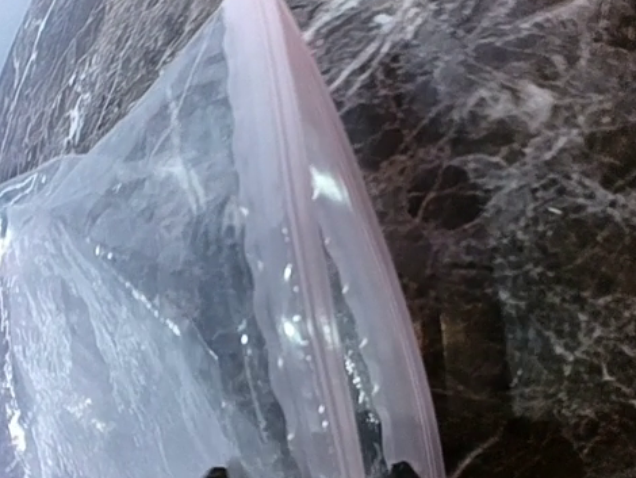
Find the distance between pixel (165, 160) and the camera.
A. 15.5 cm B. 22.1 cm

A

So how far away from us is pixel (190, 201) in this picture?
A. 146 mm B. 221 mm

A

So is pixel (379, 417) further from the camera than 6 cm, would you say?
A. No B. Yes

B

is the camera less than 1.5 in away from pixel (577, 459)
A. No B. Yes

A

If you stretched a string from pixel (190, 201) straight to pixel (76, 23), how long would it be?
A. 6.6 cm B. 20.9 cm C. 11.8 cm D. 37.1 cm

B

